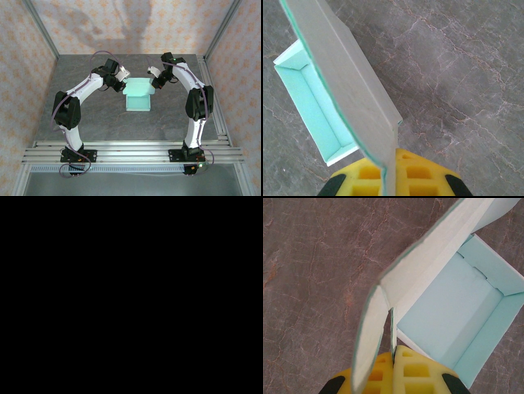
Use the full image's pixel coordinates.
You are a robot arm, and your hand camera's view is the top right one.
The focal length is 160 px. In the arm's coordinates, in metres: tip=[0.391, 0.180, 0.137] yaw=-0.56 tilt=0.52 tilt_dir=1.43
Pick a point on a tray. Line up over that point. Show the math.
Tray: pixel (308, 102)
Going straight down, the gripper lands at: (416, 125)
Gap right in the picture ~ -0.149 m
Gap up in the picture ~ 0.029 m
Picture right, in the arm's axes = (cos(yaw), sin(yaw)) = (cos(-0.56), sin(-0.56)) = (0.847, -0.531)
Picture up, in the arm's axes = (-sin(yaw), cos(yaw)) = (0.531, 0.847)
Move = gap right * picture right + gap up * picture up = -0.149 * (0.847, -0.531) + 0.029 * (0.531, 0.847) = (-0.111, 0.104) m
Goal = tip + move = (0.391, 0.180) + (-0.111, 0.104) = (0.280, 0.284) m
Length of the move = sqrt((-0.111)**2 + 0.104**2) = 0.152 m
Lined up to begin with (within 0.02 m)? 0.152 >= 0.02, so no
